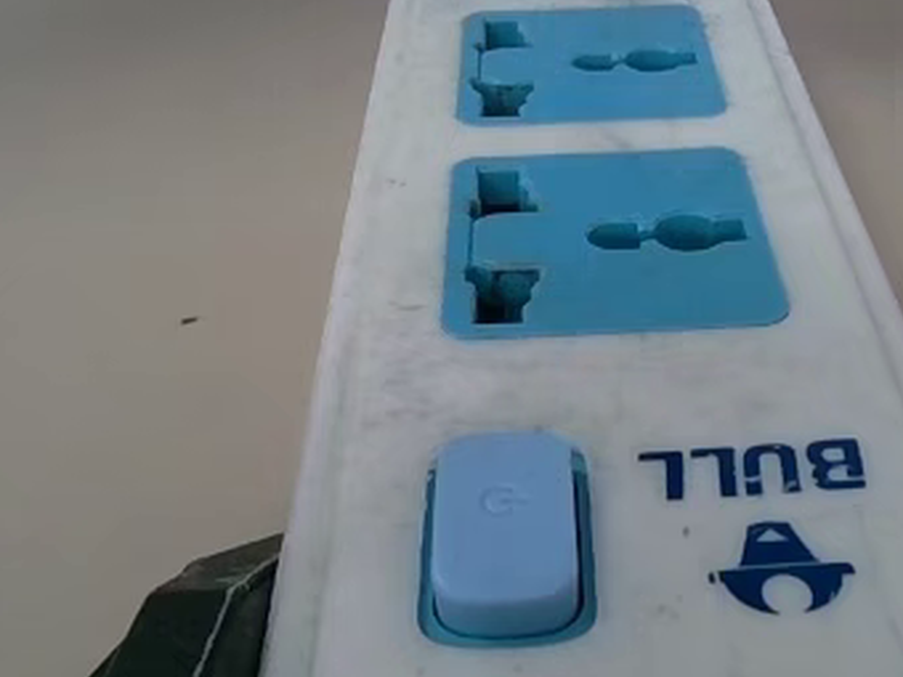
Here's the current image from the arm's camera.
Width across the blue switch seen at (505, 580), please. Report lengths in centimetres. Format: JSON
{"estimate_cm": 1.1}
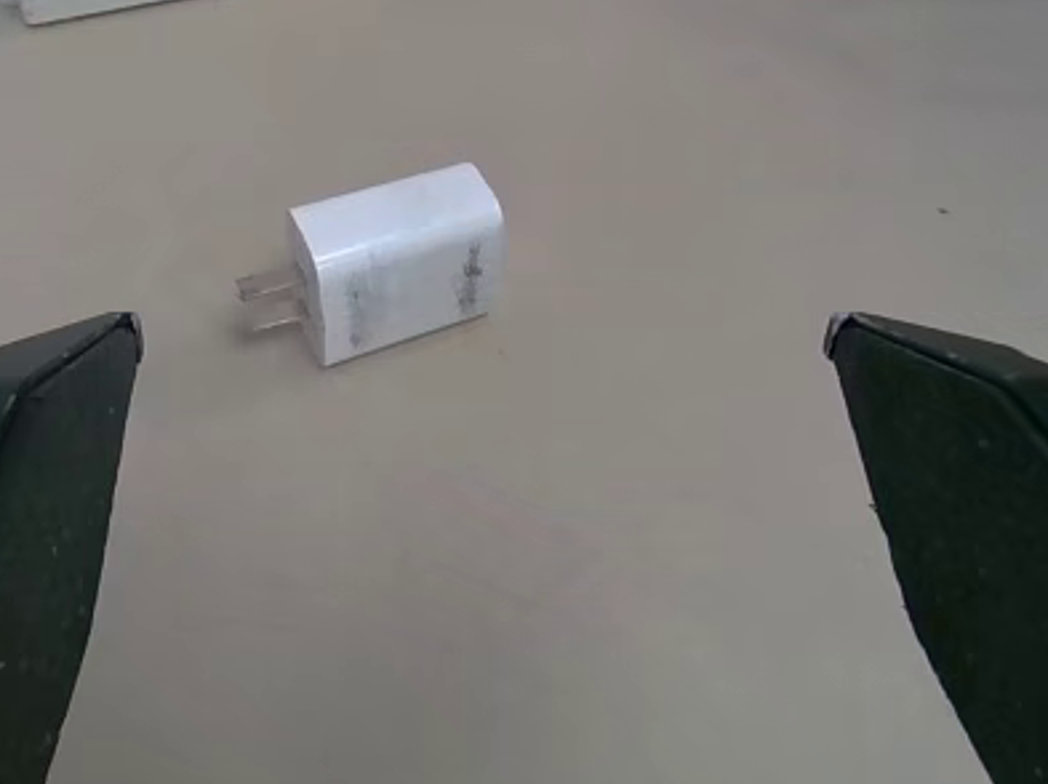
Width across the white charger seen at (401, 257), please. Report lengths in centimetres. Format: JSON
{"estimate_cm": 3.9}
